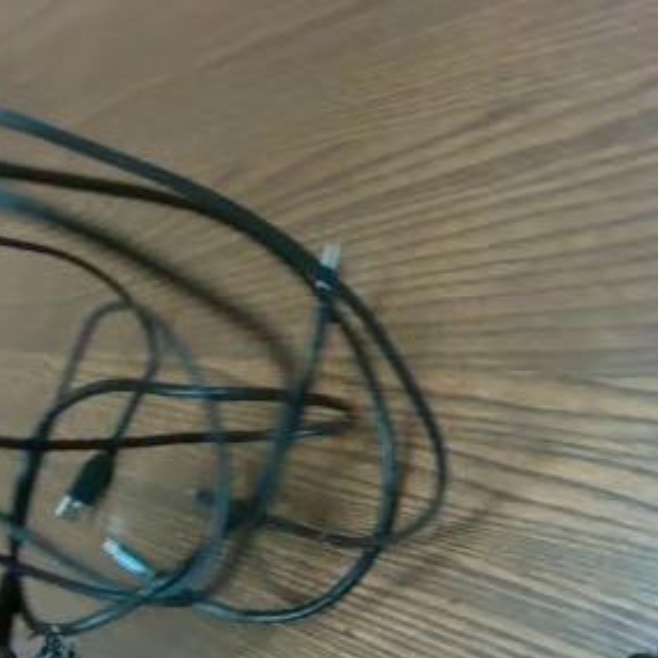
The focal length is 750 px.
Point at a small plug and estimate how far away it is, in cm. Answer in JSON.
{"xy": [96, 476], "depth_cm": 44.5}
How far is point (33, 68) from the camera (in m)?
0.755
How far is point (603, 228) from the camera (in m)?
0.271
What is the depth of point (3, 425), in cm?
55.0
